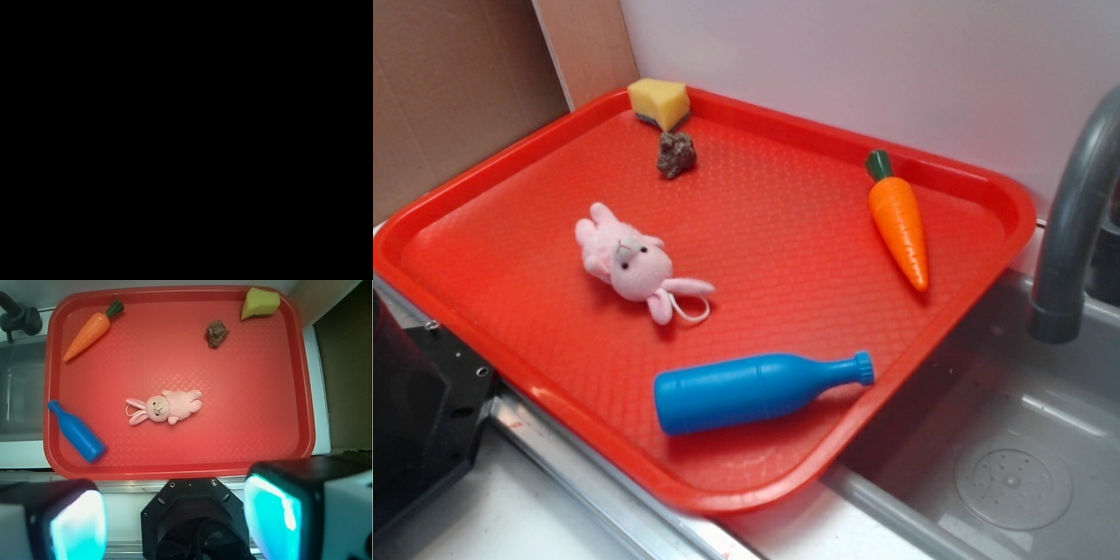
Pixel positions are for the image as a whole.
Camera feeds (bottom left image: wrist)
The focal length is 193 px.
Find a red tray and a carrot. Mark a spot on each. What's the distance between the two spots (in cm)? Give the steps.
Red tray: at (256, 397), depth ≈ 30.7 cm
Carrot: at (90, 329), depth ≈ 29.1 cm
Gap in the image plane ≈ 28.3 cm
Depth gap = 30.7 − 29.1 = 1.6 cm
Total distance = √(gap in the image plane² + depth gap²) = √(28.3² + 1.6²) = 28.3 cm
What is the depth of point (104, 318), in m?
0.29
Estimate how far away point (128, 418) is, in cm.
29.8
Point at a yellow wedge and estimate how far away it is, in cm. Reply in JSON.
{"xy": [260, 304], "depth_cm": 29.6}
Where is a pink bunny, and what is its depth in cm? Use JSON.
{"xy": [164, 408], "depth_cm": 27.2}
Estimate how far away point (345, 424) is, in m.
0.28
